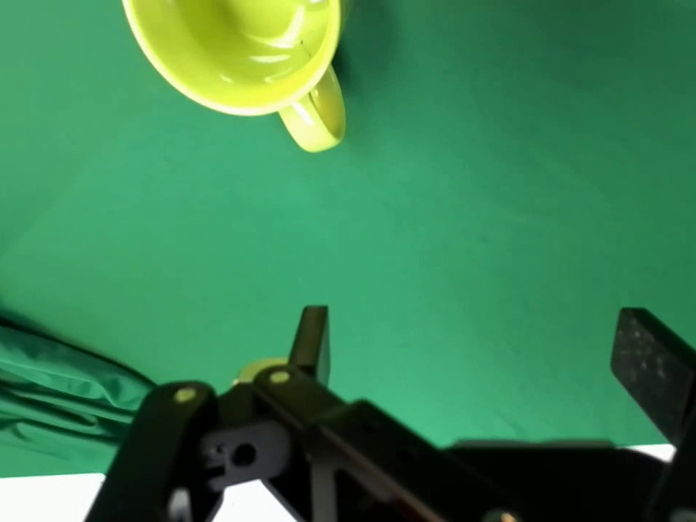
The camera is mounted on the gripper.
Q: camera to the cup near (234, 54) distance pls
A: Approx. 280mm
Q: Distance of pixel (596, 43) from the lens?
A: Approx. 287mm
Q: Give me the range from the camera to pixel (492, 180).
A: Approx. 340mm
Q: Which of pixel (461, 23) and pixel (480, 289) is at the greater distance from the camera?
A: Pixel (480, 289)
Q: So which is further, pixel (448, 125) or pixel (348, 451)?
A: Pixel (448, 125)
